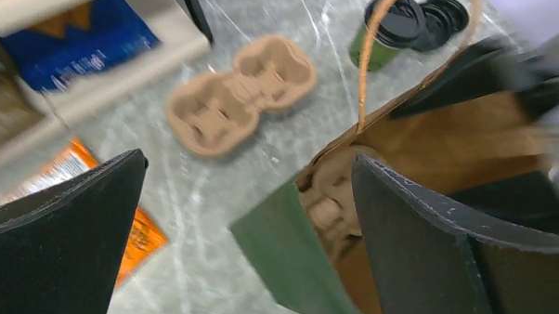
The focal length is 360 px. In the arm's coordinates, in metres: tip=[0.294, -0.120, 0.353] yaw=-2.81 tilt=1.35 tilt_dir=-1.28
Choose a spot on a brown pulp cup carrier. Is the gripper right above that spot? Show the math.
Brown pulp cup carrier: at (213, 111)
Where the gripper would land: (202, 250)
Error right in the picture ≈ -0.001 m
Error up in the picture ≈ 0.180 m
Picture right, in the arm's axes = (cos(yaw), sin(yaw)) = (cos(-2.81), sin(-2.81)) = (-0.946, -0.326)
Picture up, in the arm's axes = (-sin(yaw), cos(yaw)) = (0.326, -0.946)
Move = error right * picture right + error up * picture up = -0.001 * (-0.946, -0.326) + 0.180 * (0.326, -0.946) = (0.060, -0.170) m
Target = tip + move = (0.294, -0.120) + (0.060, -0.170) = (0.354, -0.290) m
Distance to move = sqrt(0.060^2 + (-0.170)^2) = 0.180 m
Lined up (within 0.02 m)? 0.180 >= 0.02, so no
